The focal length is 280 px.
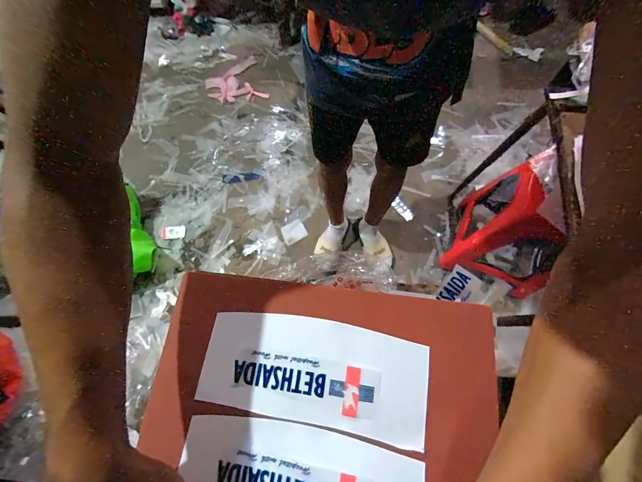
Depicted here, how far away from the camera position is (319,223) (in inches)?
48.40

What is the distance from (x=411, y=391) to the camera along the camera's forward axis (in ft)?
0.972

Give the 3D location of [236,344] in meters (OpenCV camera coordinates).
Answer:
(-0.100, 0.122, 0.329)

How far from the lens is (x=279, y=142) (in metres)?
1.382

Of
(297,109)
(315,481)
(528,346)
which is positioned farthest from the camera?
(297,109)

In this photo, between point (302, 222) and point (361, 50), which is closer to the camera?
point (361, 50)

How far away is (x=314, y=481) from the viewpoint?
11.03 inches

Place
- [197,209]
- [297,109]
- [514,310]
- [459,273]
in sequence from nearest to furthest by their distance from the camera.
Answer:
[459,273], [514,310], [197,209], [297,109]

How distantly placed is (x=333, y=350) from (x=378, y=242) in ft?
2.778

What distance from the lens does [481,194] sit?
1034 mm

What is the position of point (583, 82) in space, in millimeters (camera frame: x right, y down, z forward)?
(478, -288, 506)

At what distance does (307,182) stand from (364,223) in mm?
352

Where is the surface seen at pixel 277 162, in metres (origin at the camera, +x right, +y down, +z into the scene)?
(-0.207, -0.376, 1.338)

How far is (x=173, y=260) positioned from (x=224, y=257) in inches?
9.10

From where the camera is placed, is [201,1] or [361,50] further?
[201,1]

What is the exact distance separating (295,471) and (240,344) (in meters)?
0.139

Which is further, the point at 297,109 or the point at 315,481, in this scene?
the point at 297,109

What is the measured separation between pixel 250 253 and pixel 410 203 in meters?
0.750

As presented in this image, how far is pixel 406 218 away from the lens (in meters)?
1.233

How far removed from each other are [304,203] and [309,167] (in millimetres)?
190

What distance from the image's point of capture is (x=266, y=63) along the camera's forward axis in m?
1.524

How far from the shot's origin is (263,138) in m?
1.401

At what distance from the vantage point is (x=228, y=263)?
48.87 inches
